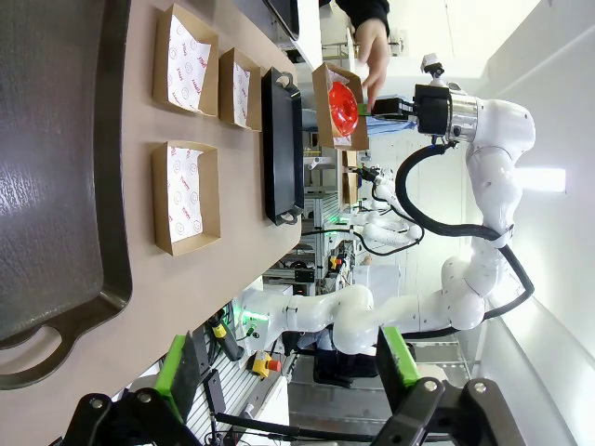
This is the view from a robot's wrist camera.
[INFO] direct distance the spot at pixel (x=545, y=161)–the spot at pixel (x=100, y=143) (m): 3.41
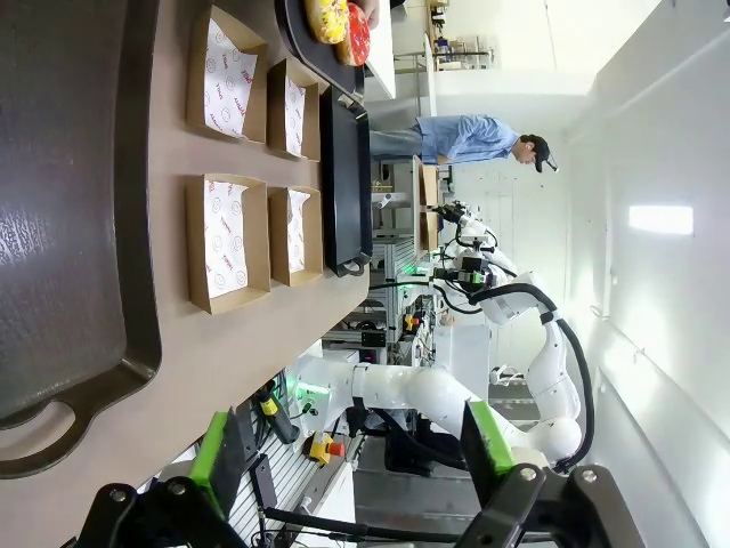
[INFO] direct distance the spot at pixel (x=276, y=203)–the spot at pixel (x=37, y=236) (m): 0.37
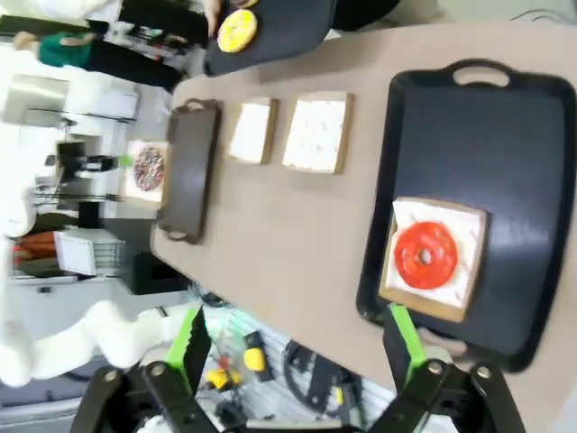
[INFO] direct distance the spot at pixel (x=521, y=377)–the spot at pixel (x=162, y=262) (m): 1.70
